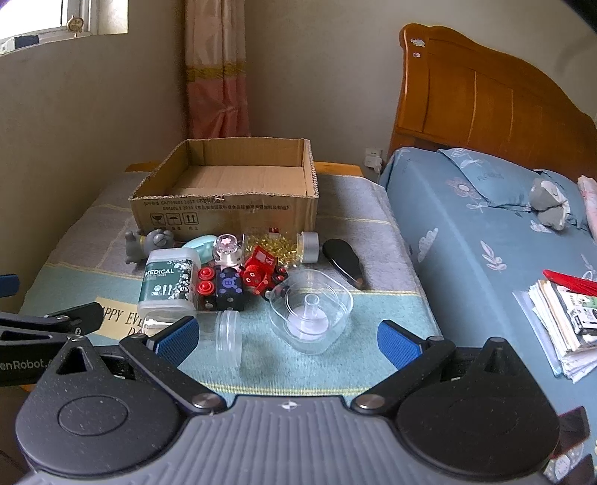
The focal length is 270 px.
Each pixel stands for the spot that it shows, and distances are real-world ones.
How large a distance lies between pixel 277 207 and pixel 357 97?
1.13m

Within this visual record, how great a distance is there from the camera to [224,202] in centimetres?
33.5

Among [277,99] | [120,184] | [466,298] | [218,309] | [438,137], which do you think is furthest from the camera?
[277,99]

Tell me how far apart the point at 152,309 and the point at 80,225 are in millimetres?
299

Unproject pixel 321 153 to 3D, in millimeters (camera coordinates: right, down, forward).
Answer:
(161, -530, 1369)

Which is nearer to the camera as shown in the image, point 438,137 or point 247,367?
point 247,367

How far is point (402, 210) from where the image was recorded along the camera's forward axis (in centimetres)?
100.7

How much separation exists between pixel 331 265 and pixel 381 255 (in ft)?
0.27

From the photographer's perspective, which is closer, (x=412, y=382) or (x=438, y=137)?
(x=412, y=382)

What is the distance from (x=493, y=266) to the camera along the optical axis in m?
0.55

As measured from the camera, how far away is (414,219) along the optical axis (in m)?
0.90

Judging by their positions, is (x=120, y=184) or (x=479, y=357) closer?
(x=479, y=357)

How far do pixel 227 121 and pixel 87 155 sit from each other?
2.011 feet

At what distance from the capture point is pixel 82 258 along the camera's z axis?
341 mm

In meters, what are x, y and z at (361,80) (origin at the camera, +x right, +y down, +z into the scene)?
(0.338, -0.827, 1.100)

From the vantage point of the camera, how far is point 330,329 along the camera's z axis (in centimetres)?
29.1

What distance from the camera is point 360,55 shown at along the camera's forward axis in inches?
39.93

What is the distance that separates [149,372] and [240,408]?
3.0 centimetres

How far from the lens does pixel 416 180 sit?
2.945 feet

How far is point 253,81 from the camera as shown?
1125 millimetres

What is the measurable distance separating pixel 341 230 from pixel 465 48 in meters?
1.26

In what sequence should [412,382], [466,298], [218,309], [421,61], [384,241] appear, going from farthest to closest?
1. [421,61]
2. [466,298]
3. [384,241]
4. [218,309]
5. [412,382]

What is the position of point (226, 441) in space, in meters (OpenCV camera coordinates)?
(-0.012, 0.035, 0.043)
